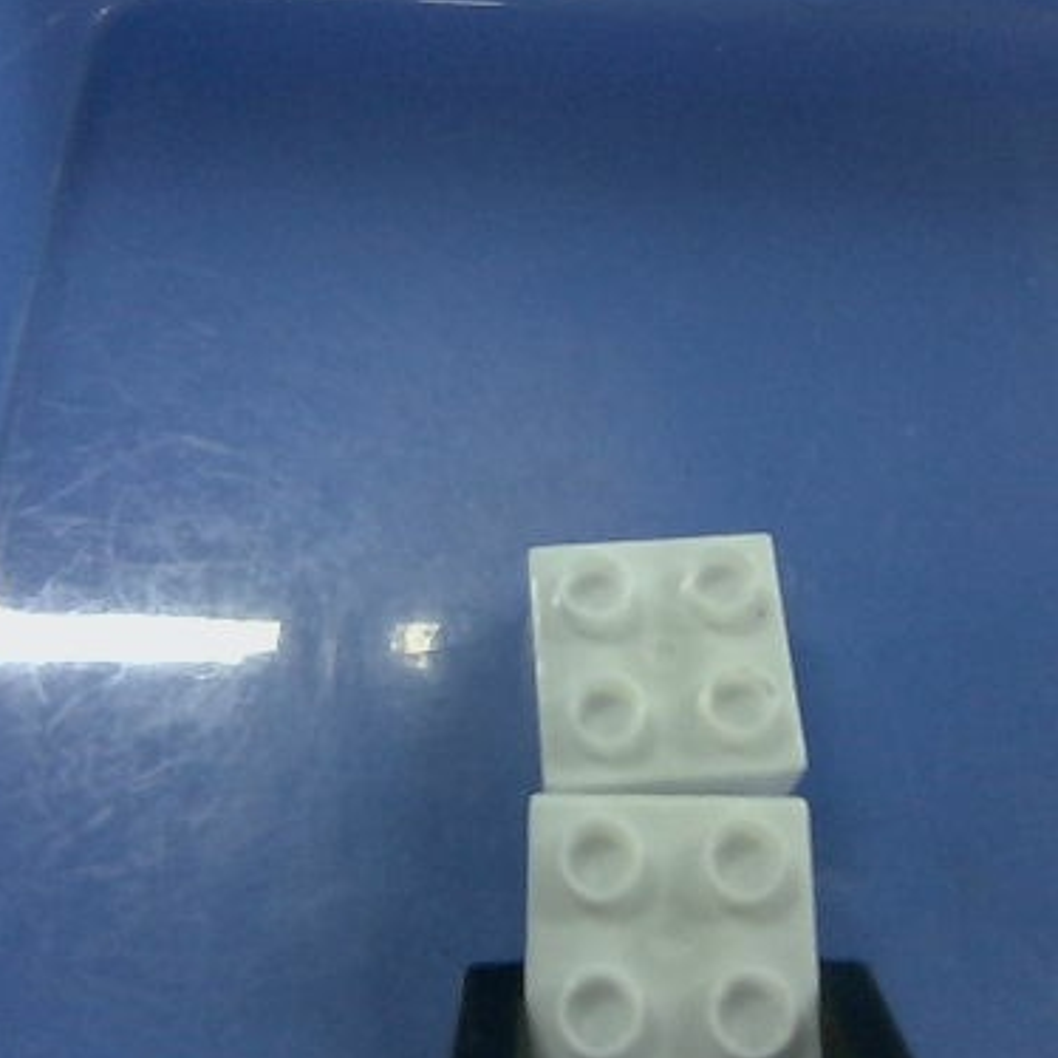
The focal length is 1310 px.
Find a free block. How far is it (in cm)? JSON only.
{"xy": [666, 652], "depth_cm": 16.4}
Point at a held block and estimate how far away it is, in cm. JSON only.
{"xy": [674, 943], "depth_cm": 14.4}
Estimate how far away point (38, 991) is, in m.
0.164
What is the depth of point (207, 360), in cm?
20.5
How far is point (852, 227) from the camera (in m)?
0.219
